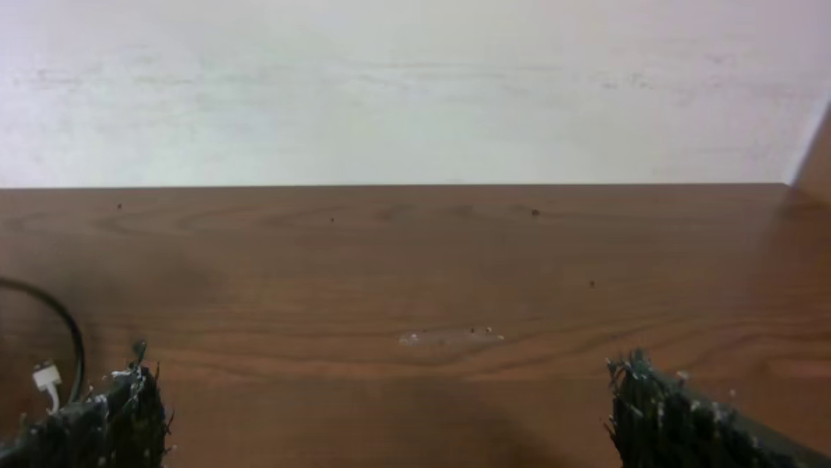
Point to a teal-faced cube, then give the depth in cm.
I can't answer that: there isn't a teal-faced cube in the photo.

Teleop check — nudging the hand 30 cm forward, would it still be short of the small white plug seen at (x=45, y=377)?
No.

